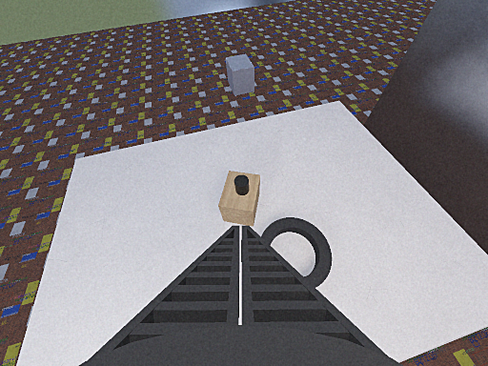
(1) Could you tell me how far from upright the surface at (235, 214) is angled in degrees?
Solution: 0
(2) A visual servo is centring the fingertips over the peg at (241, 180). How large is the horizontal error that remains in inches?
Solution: 5.0
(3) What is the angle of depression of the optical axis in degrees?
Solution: 56
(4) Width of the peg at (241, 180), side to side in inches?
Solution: 0.9
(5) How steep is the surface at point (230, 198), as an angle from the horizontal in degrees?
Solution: 0
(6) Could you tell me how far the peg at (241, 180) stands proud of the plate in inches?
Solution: 1.0
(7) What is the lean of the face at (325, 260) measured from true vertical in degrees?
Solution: 90
